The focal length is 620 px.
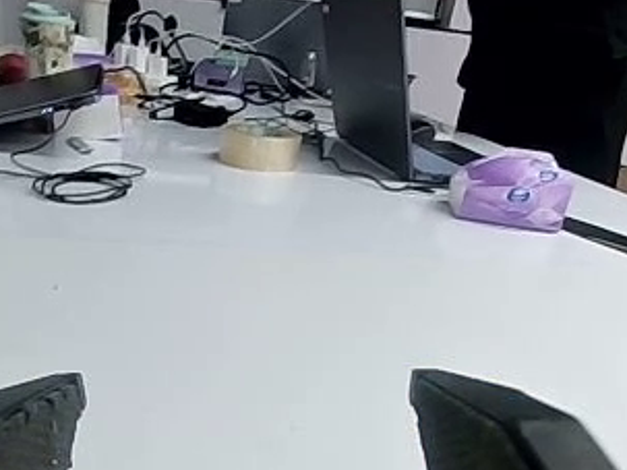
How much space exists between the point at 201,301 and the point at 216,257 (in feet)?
0.304

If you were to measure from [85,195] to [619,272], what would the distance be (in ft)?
1.767

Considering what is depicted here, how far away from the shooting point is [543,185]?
763 mm

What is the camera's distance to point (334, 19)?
1.079 m

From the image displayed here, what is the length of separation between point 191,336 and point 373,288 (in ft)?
0.612

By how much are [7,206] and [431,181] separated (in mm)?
583

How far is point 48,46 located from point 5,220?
1.849 feet

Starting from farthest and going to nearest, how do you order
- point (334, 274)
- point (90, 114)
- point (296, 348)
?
point (90, 114), point (334, 274), point (296, 348)

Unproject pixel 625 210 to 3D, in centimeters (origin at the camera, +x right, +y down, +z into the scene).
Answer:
(43.0, -2.7, 96.6)

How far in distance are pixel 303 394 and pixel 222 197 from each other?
1.318 ft

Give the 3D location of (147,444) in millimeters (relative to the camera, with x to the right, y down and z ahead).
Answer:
(-77, 98, 277)

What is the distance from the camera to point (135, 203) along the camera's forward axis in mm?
636

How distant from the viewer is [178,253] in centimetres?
52.4

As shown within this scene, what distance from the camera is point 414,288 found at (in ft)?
1.753

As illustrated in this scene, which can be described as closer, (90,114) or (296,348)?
(296,348)

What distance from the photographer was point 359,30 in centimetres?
99.8

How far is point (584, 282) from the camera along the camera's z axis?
2.053ft

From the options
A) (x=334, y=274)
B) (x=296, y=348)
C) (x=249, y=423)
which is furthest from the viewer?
(x=334, y=274)

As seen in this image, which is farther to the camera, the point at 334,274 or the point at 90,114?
the point at 90,114

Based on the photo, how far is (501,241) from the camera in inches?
28.33

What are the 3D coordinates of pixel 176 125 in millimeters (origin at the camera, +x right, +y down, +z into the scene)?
(-234, -184, 1095)

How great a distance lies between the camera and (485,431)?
76 mm
